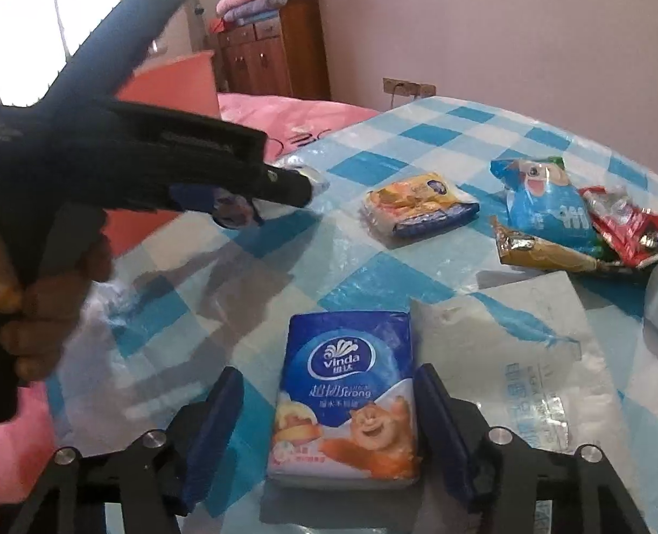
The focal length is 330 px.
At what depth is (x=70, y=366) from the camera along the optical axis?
0.17 metres

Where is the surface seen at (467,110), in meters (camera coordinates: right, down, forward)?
(0.193, -0.224, 0.401)

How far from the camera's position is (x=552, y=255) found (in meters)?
0.15

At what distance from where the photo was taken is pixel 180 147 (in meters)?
0.10

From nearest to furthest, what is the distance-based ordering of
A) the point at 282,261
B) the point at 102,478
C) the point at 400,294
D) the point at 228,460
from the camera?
the point at 102,478, the point at 228,460, the point at 400,294, the point at 282,261

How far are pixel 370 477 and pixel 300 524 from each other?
1.56 inches

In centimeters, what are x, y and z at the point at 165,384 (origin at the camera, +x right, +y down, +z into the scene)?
(-8.9, 6.2, 15.5)

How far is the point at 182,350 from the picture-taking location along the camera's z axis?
171 mm

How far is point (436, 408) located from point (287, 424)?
53mm

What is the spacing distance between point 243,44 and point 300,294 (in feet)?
7.89

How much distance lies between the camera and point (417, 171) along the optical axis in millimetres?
279

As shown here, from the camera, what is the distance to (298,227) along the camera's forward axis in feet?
0.78

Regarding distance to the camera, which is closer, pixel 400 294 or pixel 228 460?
pixel 228 460

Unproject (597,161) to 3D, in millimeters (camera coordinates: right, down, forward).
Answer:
(309, -130, 276)

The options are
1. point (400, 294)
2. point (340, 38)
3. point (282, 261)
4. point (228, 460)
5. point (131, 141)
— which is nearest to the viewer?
point (131, 141)

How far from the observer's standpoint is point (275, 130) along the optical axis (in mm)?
727

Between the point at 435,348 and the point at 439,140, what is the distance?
27.3 centimetres

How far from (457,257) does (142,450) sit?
0.617ft

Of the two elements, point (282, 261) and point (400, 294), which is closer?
point (400, 294)

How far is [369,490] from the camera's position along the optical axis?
10.7 cm

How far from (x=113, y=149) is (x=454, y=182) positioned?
0.25 metres

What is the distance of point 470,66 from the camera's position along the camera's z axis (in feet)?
3.98

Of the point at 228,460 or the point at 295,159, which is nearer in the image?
the point at 228,460
